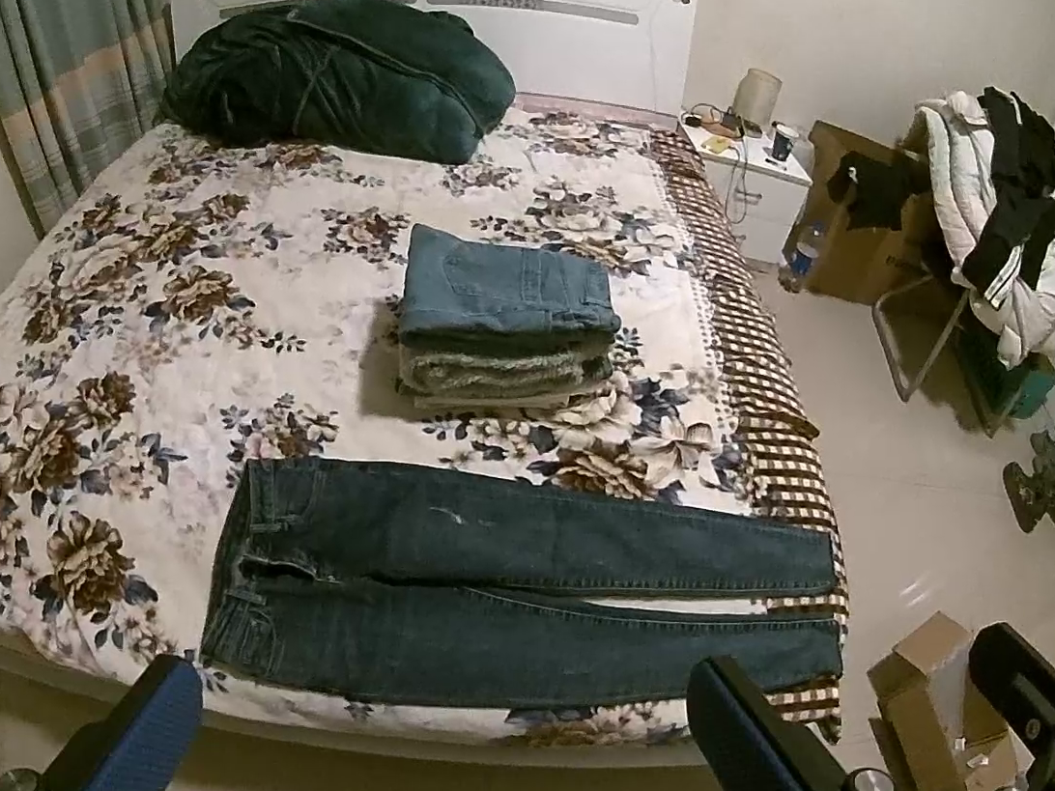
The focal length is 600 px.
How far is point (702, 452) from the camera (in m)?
0.845
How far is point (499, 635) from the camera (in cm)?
71.2
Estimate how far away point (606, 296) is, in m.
0.794
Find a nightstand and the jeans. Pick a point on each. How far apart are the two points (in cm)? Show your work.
Nightstand: pixel (765, 197), depth ≈ 165.6 cm
Jeans: pixel (357, 580), depth ≈ 73.5 cm
Gap in the image plane ≈ 162.3 cm
Depth gap = 165.6 - 73.5 = 92.1 cm
Total distance = sqrt(gap in the image plane^2 + depth gap^2) = sqrt(162.3^2 + 92.1^2) = 186.6 cm
